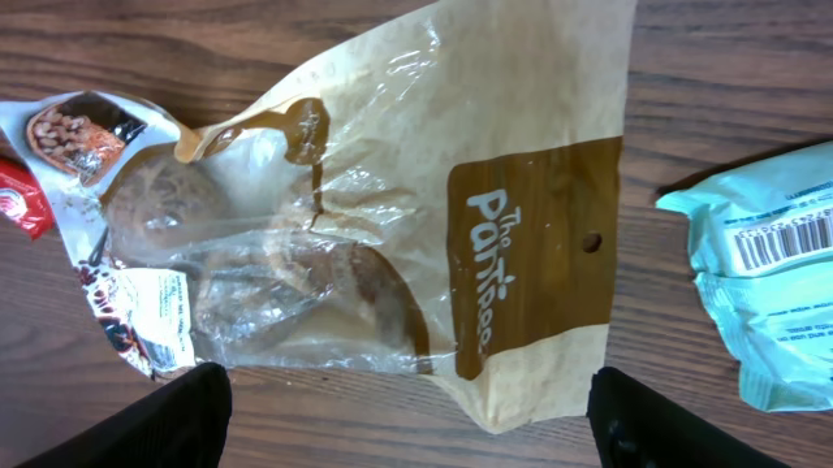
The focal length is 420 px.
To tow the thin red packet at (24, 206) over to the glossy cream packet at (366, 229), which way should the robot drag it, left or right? right
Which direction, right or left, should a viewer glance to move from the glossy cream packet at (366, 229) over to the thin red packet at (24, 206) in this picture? left
